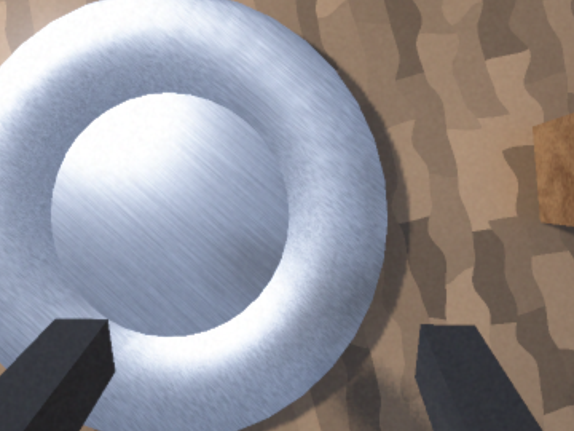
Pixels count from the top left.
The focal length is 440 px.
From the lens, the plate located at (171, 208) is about 209mm away.
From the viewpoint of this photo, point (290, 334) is 199mm away.
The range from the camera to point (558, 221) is 181mm.
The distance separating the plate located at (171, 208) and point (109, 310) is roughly 58mm.
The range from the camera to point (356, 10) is 201mm.
